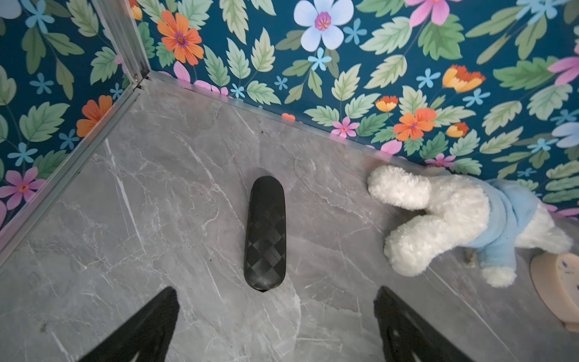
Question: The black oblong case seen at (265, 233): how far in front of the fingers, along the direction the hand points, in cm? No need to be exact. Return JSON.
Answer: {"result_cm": 17}

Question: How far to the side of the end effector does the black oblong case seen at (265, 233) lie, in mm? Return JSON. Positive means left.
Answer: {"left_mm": 21}

